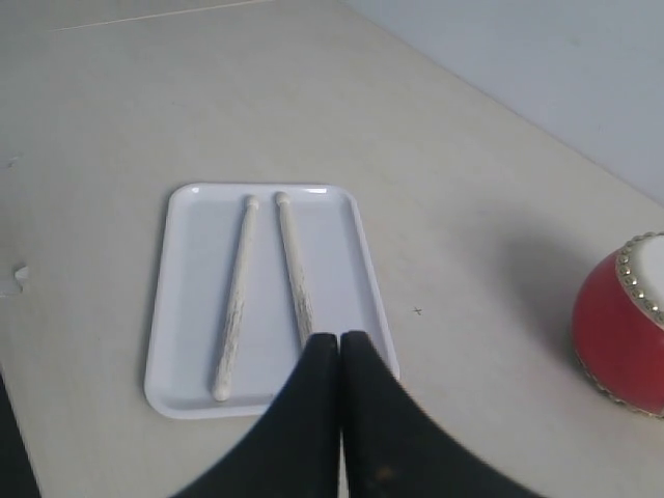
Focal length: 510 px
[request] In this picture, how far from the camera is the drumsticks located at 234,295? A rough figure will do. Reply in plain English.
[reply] I'd say 452 mm.
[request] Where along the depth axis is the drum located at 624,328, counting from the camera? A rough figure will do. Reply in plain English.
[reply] Its depth is about 384 mm.
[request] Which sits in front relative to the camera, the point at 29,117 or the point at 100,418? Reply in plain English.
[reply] The point at 100,418 is nearer.
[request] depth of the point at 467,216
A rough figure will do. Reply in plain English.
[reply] It's about 574 mm away.
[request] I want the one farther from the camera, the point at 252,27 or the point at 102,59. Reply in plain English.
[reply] The point at 252,27 is the farther one.
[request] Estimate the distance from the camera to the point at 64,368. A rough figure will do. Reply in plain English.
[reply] Around 388 mm.
